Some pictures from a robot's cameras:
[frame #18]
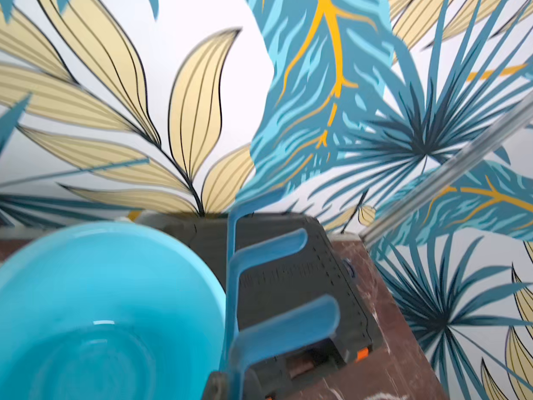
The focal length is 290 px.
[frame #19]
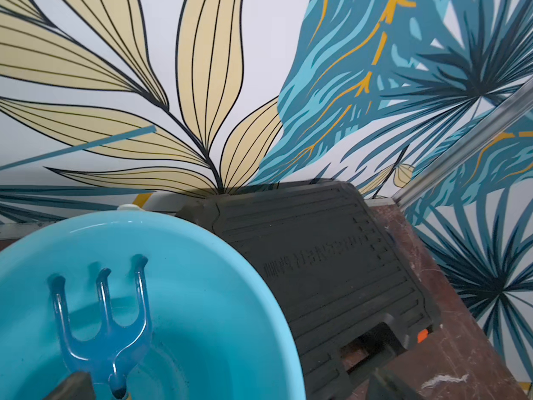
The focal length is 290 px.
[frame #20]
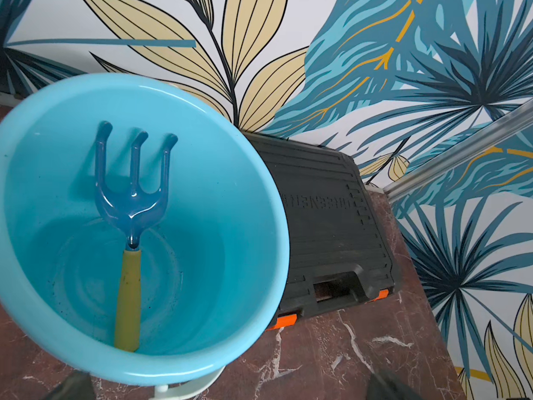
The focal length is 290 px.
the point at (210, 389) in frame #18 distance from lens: 8 centimetres
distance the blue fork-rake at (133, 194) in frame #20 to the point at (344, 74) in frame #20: 38 centimetres
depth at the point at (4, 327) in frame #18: 21 centimetres
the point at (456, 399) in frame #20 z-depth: 62 centimetres
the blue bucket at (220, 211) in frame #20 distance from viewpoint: 31 centimetres
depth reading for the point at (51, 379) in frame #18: 29 centimetres
